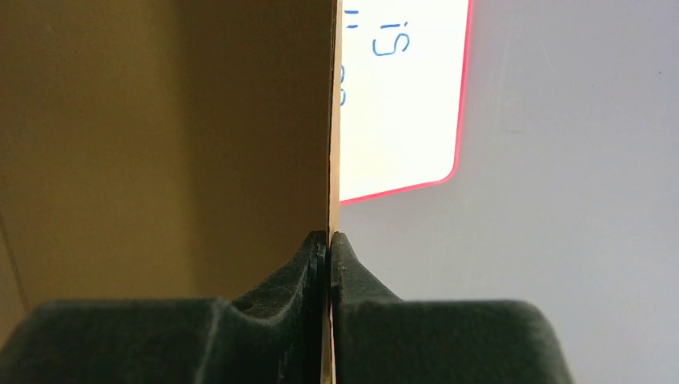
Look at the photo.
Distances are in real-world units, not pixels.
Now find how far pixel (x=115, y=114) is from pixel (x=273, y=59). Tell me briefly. Approximately 87 mm.
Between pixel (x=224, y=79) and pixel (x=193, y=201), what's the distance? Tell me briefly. Best guess: 65 mm.
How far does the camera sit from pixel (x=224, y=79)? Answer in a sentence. It's roughly 169 mm from the lens.
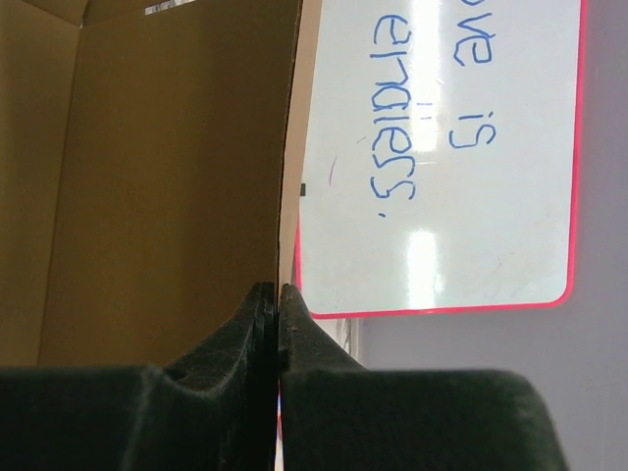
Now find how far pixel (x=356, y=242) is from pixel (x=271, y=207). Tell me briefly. Approximately 264 mm.
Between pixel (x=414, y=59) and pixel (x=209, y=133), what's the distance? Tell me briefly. Best guess: 292 mm.
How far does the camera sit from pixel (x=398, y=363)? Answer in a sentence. It's roughly 604 mm from the lens.
